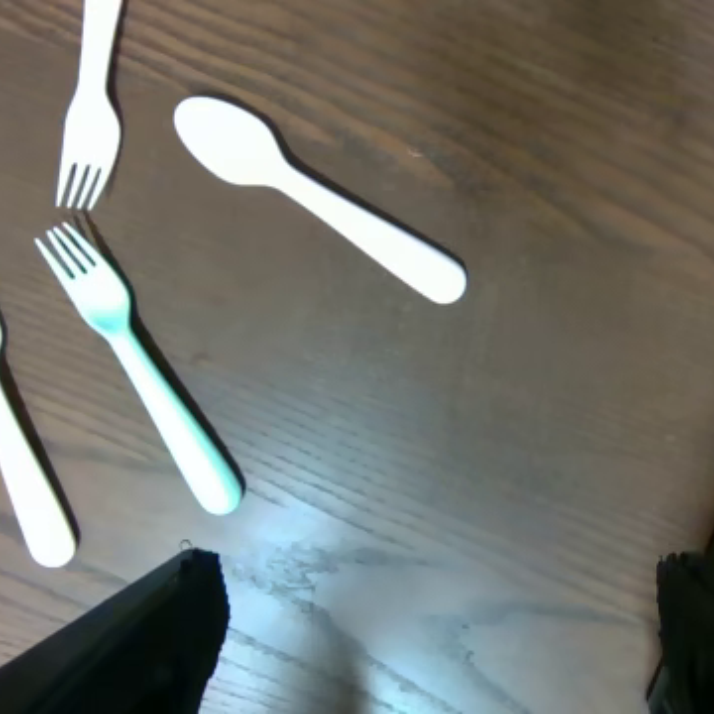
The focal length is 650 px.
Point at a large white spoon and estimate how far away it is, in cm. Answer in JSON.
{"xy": [225, 135], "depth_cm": 31.2}
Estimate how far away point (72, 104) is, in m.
0.310
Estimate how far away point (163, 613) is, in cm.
8.1
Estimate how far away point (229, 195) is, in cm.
31.8
